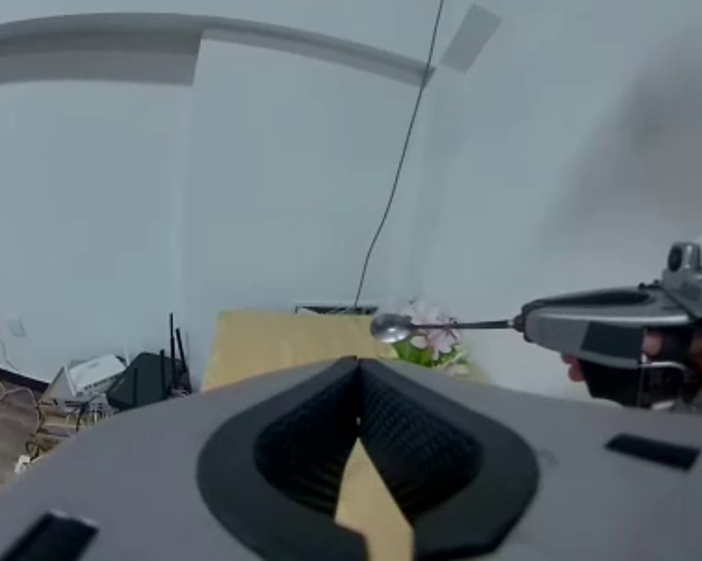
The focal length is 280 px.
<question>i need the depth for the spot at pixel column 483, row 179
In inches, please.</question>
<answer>25.9</answer>
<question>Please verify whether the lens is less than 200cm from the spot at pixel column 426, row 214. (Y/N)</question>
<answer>Y</answer>
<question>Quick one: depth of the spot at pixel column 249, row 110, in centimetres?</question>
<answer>62.1</answer>
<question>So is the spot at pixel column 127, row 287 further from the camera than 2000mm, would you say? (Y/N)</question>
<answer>N</answer>
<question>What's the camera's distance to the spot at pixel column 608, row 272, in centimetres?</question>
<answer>38.9</answer>
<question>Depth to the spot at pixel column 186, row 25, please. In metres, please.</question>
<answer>0.473</answer>
